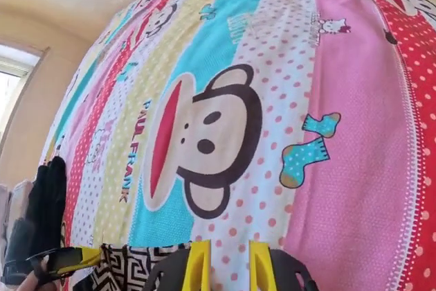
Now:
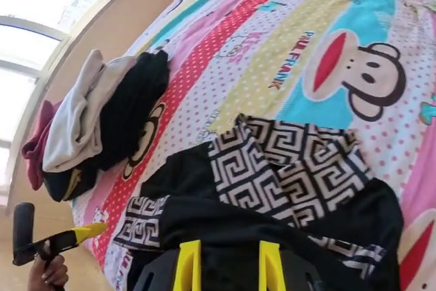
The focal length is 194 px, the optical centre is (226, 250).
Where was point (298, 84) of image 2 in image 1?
[139, 190]
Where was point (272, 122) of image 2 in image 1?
[125, 250]
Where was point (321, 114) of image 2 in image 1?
[161, 228]
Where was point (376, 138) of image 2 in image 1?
[223, 242]
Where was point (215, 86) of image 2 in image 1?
[88, 205]
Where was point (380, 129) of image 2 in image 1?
[226, 227]
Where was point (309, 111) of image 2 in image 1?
[151, 226]
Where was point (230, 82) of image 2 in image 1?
[96, 197]
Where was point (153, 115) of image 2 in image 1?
[62, 234]
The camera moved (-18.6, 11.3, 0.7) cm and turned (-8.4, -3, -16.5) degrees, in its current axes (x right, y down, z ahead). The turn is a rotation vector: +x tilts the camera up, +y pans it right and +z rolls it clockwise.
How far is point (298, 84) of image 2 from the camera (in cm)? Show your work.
In image 1: (139, 190)
Lens distortion: too large to triangulate
Estimated depth ~ 22.5 cm
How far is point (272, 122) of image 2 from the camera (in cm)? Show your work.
In image 1: (125, 250)
Lens distortion: too large to triangulate
Estimated depth ~ 24.5 cm
